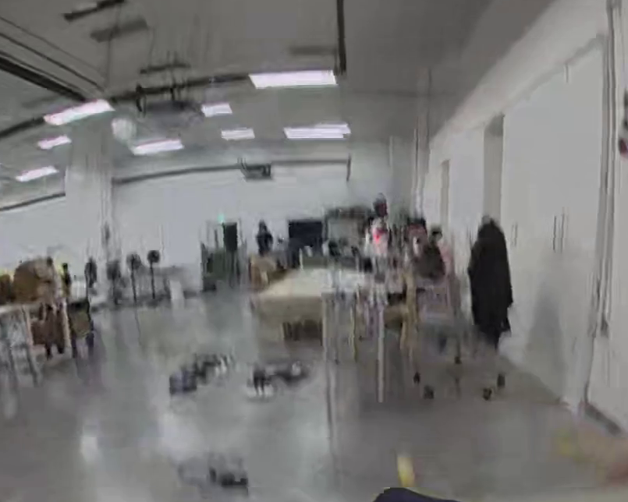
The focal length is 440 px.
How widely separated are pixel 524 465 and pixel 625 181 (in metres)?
1.63

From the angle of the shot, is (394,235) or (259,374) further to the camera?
(394,235)

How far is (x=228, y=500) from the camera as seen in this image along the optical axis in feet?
5.83

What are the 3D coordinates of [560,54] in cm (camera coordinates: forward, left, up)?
(281.5, -163.5, 158.5)

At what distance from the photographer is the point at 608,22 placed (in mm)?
2124

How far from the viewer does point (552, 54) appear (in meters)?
2.94

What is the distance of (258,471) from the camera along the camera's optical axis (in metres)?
2.01

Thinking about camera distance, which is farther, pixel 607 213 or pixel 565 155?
pixel 565 155

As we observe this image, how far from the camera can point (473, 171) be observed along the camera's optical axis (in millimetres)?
5070

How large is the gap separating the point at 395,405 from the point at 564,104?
7.946 ft

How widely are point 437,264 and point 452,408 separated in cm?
222.0

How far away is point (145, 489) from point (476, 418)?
1.93 m

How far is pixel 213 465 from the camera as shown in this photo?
6.913 ft

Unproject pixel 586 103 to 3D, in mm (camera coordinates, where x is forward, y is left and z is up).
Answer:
(2436, -1611, 1066)

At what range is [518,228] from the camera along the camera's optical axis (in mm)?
3633

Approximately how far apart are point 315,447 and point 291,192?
15.740 ft

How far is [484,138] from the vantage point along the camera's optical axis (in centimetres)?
470.1

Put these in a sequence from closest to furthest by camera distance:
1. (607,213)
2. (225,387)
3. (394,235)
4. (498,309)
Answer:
(607,213), (498,309), (225,387), (394,235)

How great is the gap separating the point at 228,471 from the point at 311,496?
0.50 m

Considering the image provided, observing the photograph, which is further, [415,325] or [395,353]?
[395,353]

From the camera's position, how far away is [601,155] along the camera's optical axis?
2253mm

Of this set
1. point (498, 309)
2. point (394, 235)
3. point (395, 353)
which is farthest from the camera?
point (394, 235)

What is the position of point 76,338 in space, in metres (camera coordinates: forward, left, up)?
(5.195, 3.036, -0.858)
